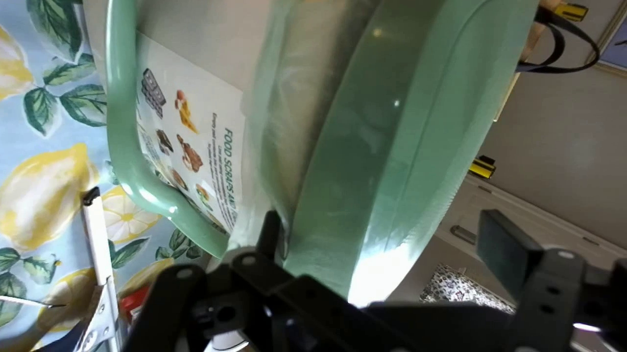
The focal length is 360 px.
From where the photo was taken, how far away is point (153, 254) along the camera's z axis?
0.414 meters

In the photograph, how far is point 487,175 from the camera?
1.614m

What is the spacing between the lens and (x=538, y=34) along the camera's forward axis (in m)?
1.051

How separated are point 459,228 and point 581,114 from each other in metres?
1.177

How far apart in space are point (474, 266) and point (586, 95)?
1.447m

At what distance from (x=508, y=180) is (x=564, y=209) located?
444 mm

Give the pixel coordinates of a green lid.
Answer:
(392, 122)

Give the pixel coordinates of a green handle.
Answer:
(120, 98)

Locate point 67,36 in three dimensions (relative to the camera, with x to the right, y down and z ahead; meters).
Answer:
(-0.162, -0.093, 0.234)

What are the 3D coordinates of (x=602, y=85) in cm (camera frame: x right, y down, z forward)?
(187.4, -61.1, 235.7)

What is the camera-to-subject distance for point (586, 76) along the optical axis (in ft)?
7.808

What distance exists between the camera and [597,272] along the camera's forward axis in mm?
115

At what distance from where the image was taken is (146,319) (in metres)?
0.088

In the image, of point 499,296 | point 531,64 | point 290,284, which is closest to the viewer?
point 290,284

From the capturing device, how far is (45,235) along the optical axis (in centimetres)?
28.9

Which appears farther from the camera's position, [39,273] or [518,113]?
[518,113]

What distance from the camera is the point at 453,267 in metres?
2.000

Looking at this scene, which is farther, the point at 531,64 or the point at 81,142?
the point at 531,64

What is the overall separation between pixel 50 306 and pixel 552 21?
4.146 ft
